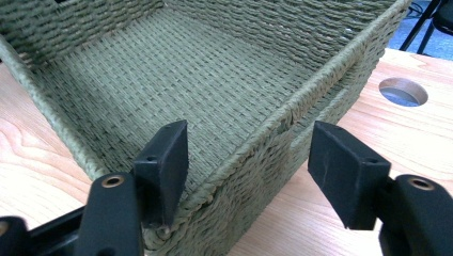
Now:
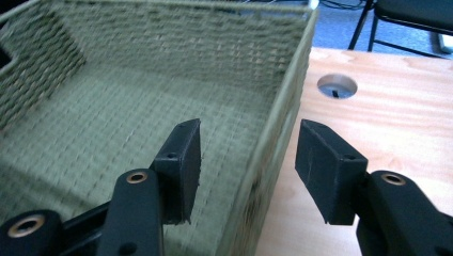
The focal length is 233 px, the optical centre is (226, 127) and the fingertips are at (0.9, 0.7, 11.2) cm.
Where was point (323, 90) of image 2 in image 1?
[384, 93]
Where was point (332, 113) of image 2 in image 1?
[395, 120]
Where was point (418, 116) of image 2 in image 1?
out of view
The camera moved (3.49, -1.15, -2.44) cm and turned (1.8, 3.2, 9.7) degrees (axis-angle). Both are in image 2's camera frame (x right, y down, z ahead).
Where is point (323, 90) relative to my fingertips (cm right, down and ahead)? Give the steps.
Same point in image 1: (384, 93)
Lens distortion: small
With the camera's turn undone = (384, 93) rotated by (-1.8, -3.2, -9.7) degrees = (358, 77)
Disparity in x = 358 - 323 = 35 px
Pixels from centre = 358 - 226 = 132 px
Depth = (focal length * move right - pixels from centre * move ahead) / disparity = (233 * 3.49 - 132 * (-2.44)) / 35 = (813.17 - (-322.08)) / 35 = 1135.25 / 35 = 32.4 cm
Right of the camera = (x - centre x) * depth / focal length = (323 - 226) * 32.4 / 233 = 13.5 cm
Down from the camera = (y - centre y) * depth / focal length = (90 - 127) * 32.4 / 233 = -5.1 cm
From the fingertips = (right, down, depth) - fingertips = (13.5, -5.1, 32.4) - (0.9, 0.7, 11.2) = (12.6, -5.8, 21.2) cm
Between the fingers? no
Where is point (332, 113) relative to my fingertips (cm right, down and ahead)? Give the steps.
Same point in image 1: (395, 120)
Lens distortion: small
With the camera's turn undone = (395, 120) rotated by (-1.8, -3.2, -9.7) degrees = (373, 101)
Disparity in x = 373 - 332 = 41 px
Pixels from centre = 373 - 226 = 147 px
Depth = (focal length * move right - pixels from centre * move ahead) / disparity = (233 * 3.49 - 147 * (-2.44)) / 41 = (813.17 - (-358.68)) / 41 = 1171.85 / 41 = 28.6 cm
Right of the camera = (x - centre x) * depth / focal length = (332 - 226) * 28.6 / 233 = 13.0 cm
Down from the camera = (y - centre y) * depth / focal length = (113 - 127) * 28.6 / 233 = -1.7 cm
From the fingertips = (right, down, depth) - fingertips = (13.0, -1.7, 28.6) - (0.9, 0.7, 11.2) = (12.1, -2.4, 17.4) cm
Between the fingers? no
